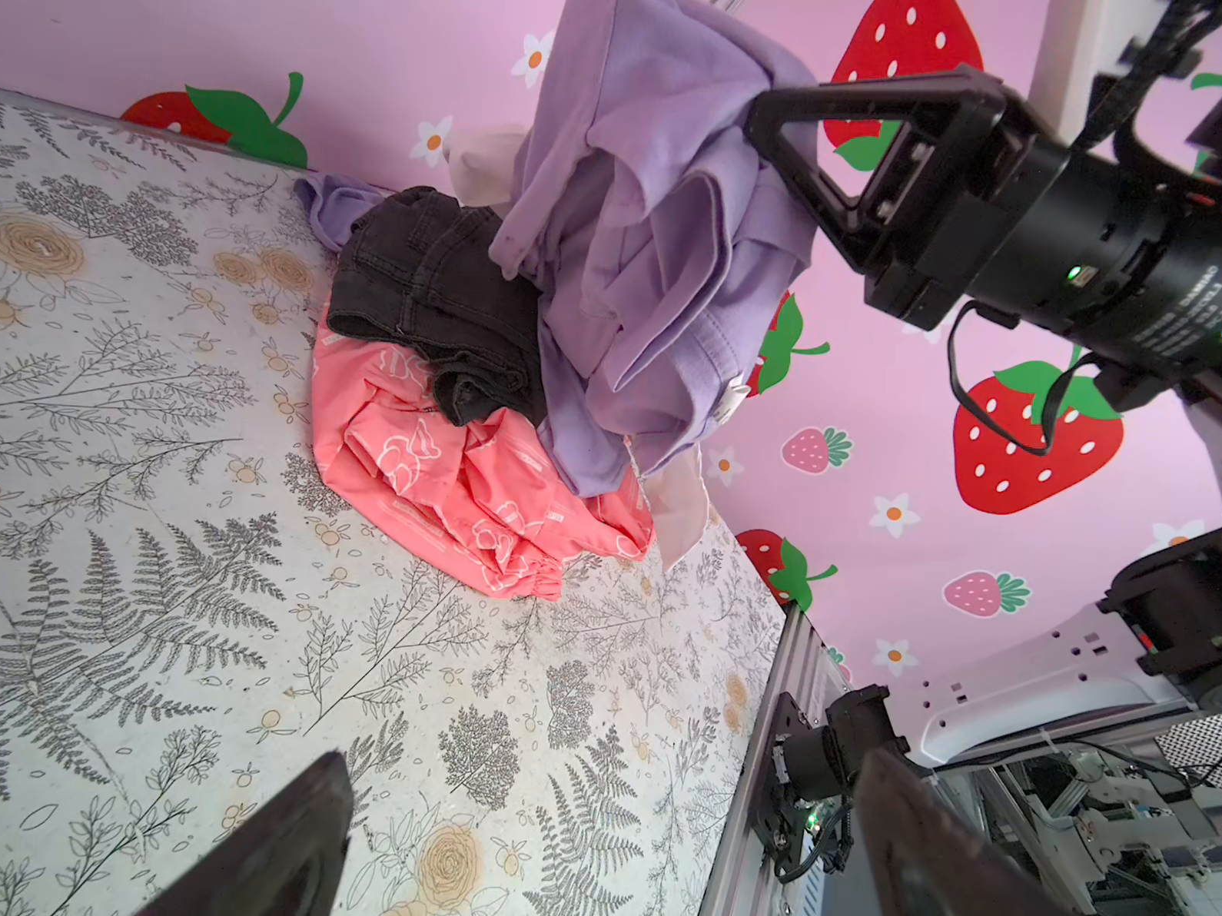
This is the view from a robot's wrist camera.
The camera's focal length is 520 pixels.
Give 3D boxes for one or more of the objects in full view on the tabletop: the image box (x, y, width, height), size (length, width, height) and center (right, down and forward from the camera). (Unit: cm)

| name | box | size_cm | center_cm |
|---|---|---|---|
| coral pink garment | [311, 323, 342, 277] | [28.4, 10.8, 7.5] | [-10.3, 2.2, 39.9] |

